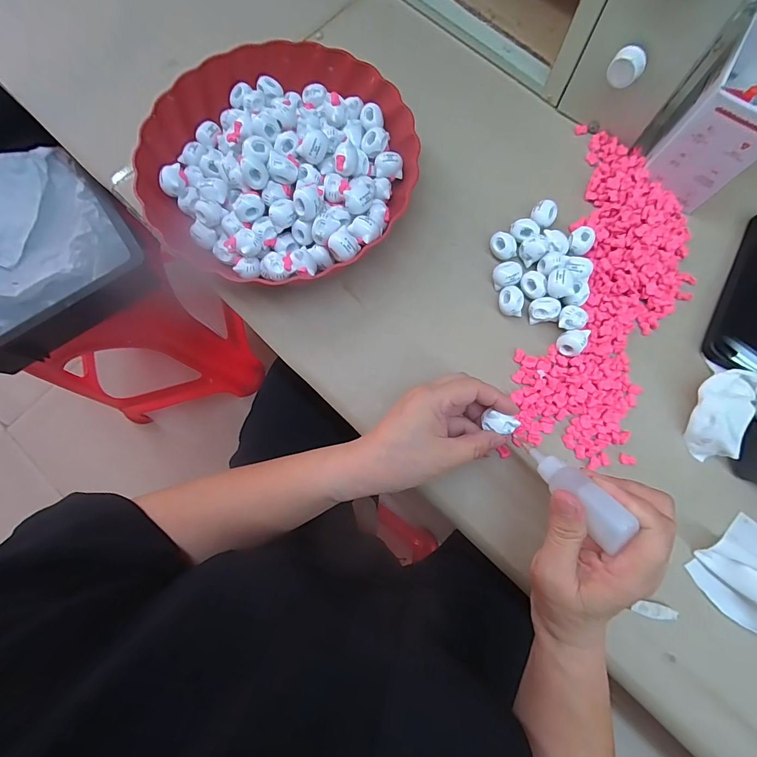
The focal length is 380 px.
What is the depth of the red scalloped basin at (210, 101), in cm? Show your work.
Edges: (133, 162), (418, 162)
Actual size ≈ 26.3 cm
Size in pixels = 418 - 133 = 285 px
Depth = focal length * actual size / size in pixels = 380 * 26.3 / 285 = 35.1 cm
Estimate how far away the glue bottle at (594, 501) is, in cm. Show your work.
Edges: (523, 444), (625, 546)
Actual size ≈ 9.2 cm
Size in pixels = sqrt((625 - 523)^2 + (546 - 444)^2) = 144 px
Depth = focal length * actual size / size in pixels = 380 * 9.2 / 144 = 24.3 cm
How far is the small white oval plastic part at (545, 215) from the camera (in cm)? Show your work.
Edges: (555, 202), (535, 223)
Actual size ≈ 2.7 cm
Size in pixels = sqrt((555 - 535)^2 + (223 - 202)^2) = 29 px
Depth = focal length * actual size / size in pixels = 380 * 2.7 / 29 = 35.4 cm
